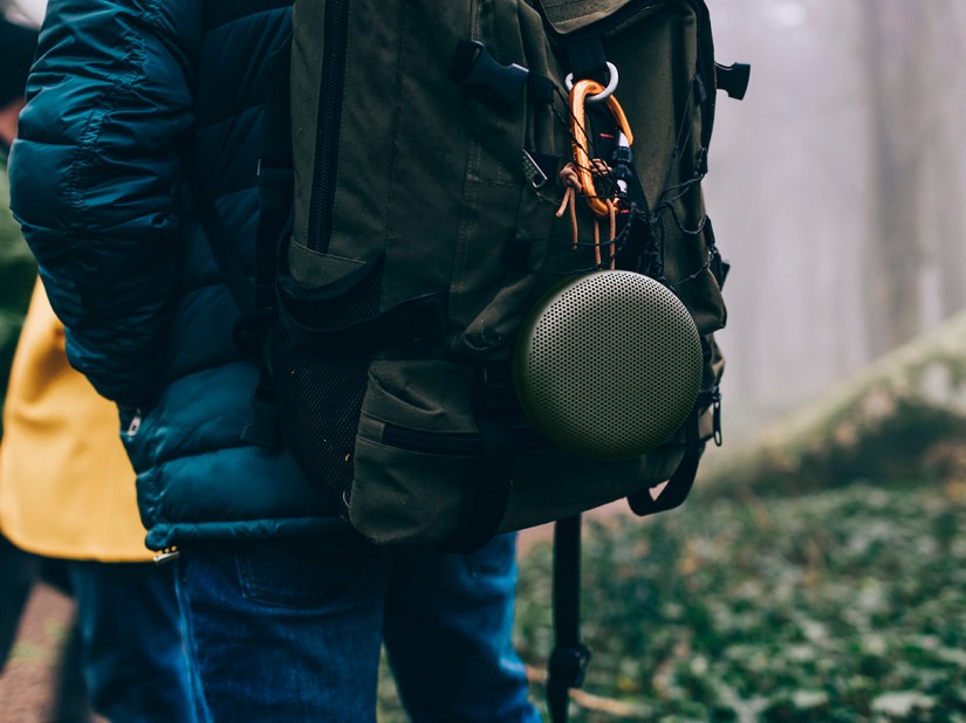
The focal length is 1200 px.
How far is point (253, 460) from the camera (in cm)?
95.2
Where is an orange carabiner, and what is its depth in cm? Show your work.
Pixel: (582, 142)
Edge pixels: (589, 80), (595, 213)
Apparent span = √((595 - 589)² + (213 - 80)²) = 133 px
Real span ≈ 9.9 cm
Distance from the camera = focal length · real span / apparent span = 1200 · 9.9 / 133 = 89.3 cm
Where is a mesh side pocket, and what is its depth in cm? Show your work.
Pixel: (322, 381)
Edge pixels: (320, 489), (327, 297)
Apparent span = √((327 - 320)² + (489 - 297)²) = 192 px
Real span ≈ 14.3 cm
Distance from the camera = focal length · real span / apparent span = 1200 · 14.3 / 192 = 89.4 cm
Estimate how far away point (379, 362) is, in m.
0.866
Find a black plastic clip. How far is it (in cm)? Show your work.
Pixel: (487, 71)
Edge pixels: (453, 54), (522, 91)
Apparent span = √((522 - 453)² + (91 - 54)²) = 78 px
Real span ≈ 5.4 cm
Distance from the camera = focal length · real span / apparent span = 1200 · 5.4 / 78 = 83.1 cm
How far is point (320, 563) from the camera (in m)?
0.943
